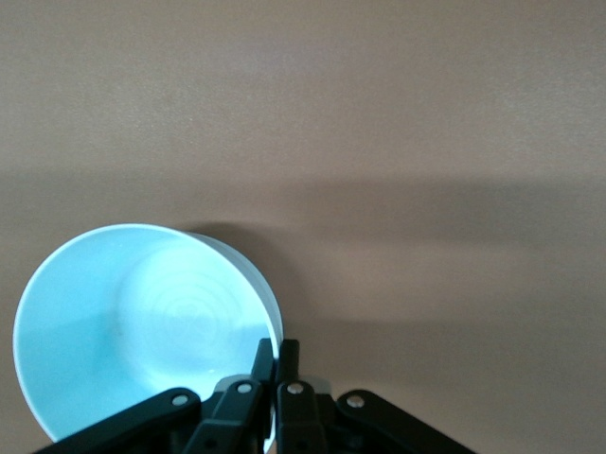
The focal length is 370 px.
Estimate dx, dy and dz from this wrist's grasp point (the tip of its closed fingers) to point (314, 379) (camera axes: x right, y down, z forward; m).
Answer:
(0.016, 0.019, 0.025)

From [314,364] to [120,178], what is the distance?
13.8 centimetres

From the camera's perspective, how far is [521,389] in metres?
0.189

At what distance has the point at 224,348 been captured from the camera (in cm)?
18.6

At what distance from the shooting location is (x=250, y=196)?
0.587 ft

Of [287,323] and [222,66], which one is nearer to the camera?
[222,66]

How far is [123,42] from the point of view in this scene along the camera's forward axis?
0.170 meters

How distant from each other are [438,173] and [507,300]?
7.3 cm

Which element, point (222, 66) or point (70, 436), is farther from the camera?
point (222, 66)

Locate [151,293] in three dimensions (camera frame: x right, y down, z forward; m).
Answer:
(-0.078, 0.033, 0.185)

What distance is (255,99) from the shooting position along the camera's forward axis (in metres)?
0.171

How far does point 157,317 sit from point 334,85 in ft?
0.471

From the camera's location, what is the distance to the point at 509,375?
188mm

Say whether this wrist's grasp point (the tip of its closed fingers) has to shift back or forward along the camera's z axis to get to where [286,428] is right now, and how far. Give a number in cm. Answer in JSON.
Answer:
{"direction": "back", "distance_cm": 7.2}

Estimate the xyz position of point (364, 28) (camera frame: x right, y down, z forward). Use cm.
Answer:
(2.6, -8.9, 16.2)

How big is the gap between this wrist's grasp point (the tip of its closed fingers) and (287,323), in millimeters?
28

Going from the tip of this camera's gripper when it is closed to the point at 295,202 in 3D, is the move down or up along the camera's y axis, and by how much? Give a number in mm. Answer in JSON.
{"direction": "up", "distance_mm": 72}

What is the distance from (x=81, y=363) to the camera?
0.168m

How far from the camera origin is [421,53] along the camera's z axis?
0.533ft

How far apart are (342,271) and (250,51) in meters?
0.113

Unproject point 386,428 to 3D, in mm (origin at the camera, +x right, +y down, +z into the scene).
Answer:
(22, 54, 97)

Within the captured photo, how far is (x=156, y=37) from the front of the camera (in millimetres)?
168

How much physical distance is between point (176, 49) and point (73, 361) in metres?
0.151

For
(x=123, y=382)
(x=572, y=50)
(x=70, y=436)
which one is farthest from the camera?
(x=123, y=382)

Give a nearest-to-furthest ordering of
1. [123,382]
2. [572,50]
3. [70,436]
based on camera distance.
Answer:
1. [70,436]
2. [572,50]
3. [123,382]

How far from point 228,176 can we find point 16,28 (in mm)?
121

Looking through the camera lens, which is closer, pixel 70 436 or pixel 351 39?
pixel 70 436
